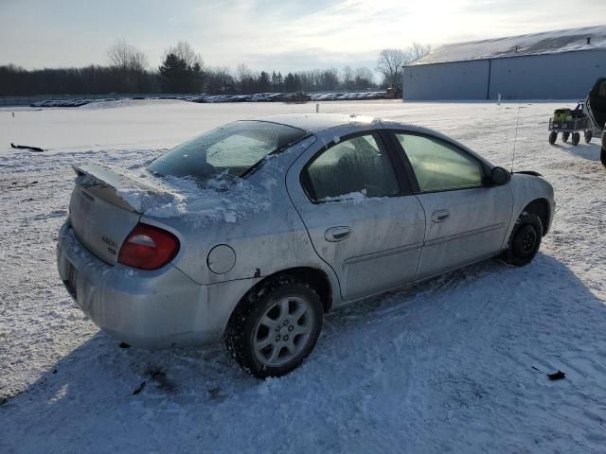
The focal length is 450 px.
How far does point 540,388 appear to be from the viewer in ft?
9.07

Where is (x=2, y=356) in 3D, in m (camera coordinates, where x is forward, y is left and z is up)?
(3.07, 2.03, -0.87)

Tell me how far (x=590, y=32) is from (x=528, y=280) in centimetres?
6215

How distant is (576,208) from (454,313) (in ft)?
12.4

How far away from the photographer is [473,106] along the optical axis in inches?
1394

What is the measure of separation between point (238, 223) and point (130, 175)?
1055mm

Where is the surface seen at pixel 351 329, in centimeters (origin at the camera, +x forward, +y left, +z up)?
(344, -37, -78)

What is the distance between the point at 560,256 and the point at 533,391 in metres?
2.42

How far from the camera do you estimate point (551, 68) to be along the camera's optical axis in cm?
5000

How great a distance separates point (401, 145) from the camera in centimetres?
349

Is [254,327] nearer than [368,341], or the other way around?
[254,327]

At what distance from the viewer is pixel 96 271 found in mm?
2568

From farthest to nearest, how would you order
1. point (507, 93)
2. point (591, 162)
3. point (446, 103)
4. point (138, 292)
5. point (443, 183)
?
point (507, 93), point (446, 103), point (591, 162), point (443, 183), point (138, 292)

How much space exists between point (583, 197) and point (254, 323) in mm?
6224

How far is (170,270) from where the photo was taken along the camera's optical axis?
2400 mm

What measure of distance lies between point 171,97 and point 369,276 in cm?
7233

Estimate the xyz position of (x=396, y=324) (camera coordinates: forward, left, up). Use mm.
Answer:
(3480, -715, -751)

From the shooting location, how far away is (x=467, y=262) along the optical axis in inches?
155

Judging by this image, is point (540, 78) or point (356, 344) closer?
point (356, 344)

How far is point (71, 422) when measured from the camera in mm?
2518

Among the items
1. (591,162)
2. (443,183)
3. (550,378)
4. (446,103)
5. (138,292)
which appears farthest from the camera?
(446,103)

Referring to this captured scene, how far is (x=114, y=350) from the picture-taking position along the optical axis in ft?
10.4

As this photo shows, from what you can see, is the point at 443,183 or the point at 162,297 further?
the point at 443,183
